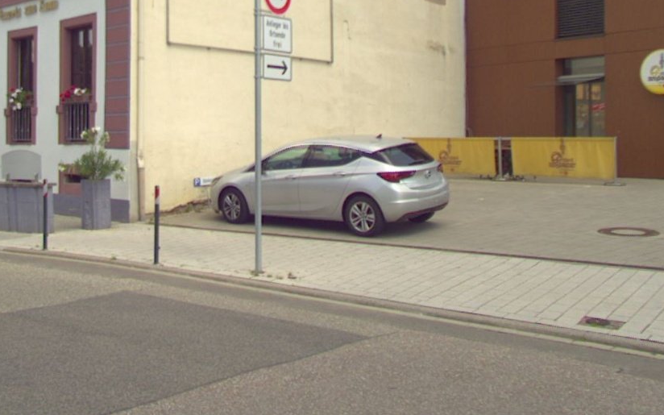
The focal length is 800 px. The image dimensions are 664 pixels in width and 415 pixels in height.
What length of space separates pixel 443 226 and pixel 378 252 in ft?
7.81

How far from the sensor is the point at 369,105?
2016 cm

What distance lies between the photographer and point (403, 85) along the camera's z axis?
839 inches

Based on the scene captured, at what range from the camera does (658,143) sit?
794 inches

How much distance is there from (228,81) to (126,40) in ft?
8.66

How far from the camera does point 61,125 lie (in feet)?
50.8

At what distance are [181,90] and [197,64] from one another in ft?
2.20

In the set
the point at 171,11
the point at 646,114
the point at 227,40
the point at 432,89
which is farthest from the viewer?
the point at 432,89

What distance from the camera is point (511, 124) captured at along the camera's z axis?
75.8 feet

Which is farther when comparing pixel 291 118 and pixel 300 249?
pixel 291 118

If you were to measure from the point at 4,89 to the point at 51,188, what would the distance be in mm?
5284

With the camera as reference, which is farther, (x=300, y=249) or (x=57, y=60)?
(x=57, y=60)

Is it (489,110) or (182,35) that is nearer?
(182,35)

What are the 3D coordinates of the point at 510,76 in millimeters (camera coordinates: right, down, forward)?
(4802, -3547, 23046)

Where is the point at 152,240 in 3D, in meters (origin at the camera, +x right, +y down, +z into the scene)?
(-2.62, 0.49, 11.59)

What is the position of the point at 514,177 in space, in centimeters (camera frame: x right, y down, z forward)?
(382, -67, 1824)

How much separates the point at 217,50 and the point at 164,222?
4138 mm

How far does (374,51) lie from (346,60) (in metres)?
1.24

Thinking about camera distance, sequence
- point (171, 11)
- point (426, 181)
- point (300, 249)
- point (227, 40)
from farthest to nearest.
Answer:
point (227, 40) → point (171, 11) → point (426, 181) → point (300, 249)

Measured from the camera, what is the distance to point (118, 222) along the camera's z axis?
1345 cm

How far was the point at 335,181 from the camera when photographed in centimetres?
1267

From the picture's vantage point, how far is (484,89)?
23713 mm

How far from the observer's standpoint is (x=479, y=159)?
19762 millimetres
